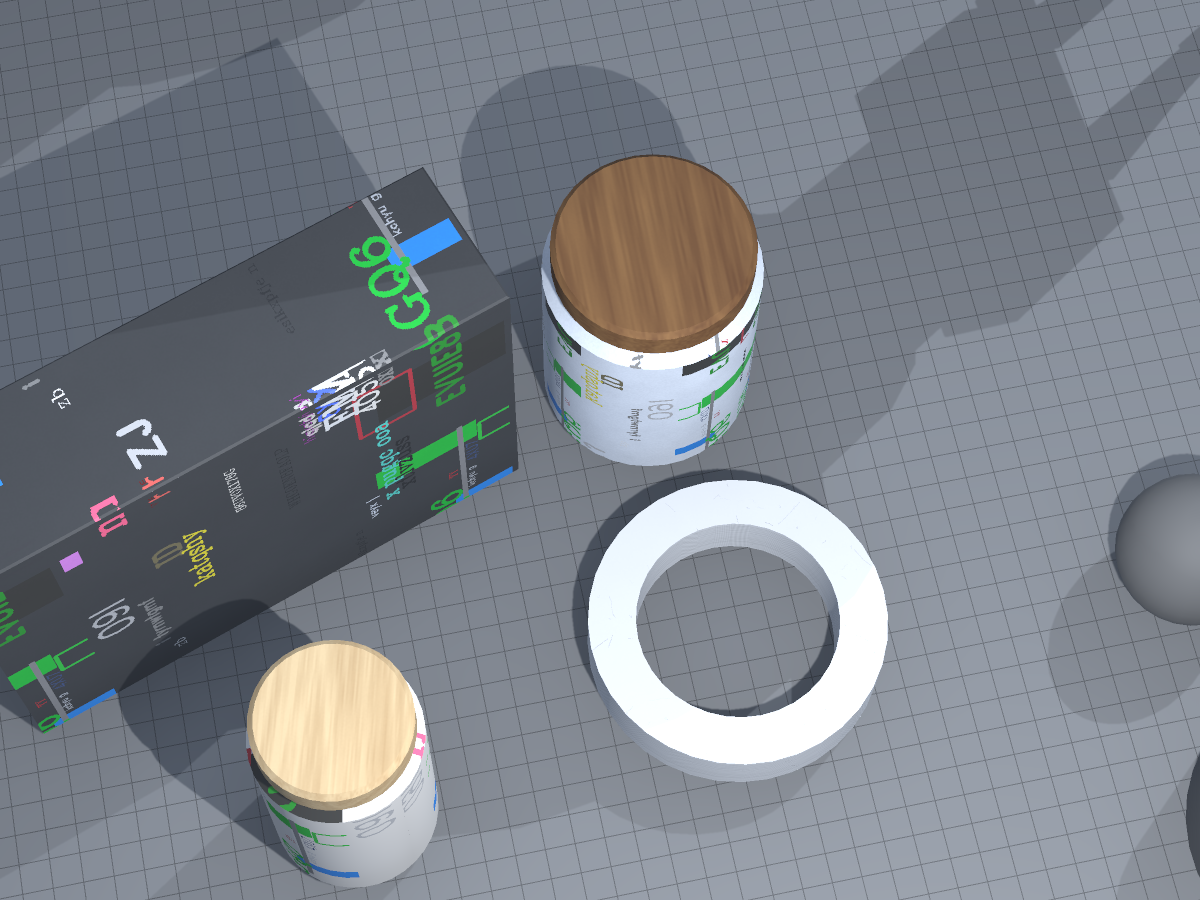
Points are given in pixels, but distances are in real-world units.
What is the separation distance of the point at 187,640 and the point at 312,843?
0.384ft

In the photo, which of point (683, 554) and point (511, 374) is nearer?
point (511, 374)

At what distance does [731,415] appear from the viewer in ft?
3.343

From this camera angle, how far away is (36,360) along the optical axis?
3.427 feet

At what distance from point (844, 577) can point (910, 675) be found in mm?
47

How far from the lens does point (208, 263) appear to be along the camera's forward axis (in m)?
1.062

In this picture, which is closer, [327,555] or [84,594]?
[84,594]

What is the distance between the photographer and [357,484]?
0.950m

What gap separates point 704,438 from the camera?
1014mm

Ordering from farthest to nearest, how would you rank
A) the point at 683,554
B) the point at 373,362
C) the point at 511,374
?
the point at 683,554 > the point at 511,374 > the point at 373,362

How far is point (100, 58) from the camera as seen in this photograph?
1098 mm

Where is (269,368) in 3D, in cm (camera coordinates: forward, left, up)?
(87.6, 11.0, 2.7)

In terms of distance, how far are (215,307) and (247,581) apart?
0.129 m

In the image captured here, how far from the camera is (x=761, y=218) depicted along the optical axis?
107.2 cm

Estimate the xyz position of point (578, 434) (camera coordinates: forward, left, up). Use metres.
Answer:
(1.020, 0.008, 0.006)

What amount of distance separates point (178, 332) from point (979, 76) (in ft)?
1.273

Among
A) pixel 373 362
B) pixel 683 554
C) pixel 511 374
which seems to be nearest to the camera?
pixel 373 362

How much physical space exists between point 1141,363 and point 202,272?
37.7 centimetres

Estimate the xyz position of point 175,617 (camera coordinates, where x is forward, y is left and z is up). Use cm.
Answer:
(96.0, 15.5, -6.1)

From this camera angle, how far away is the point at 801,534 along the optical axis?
3.258ft

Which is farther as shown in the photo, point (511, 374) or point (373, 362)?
point (511, 374)

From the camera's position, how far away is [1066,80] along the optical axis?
3.603 ft

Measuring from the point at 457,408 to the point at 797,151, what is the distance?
0.727 ft
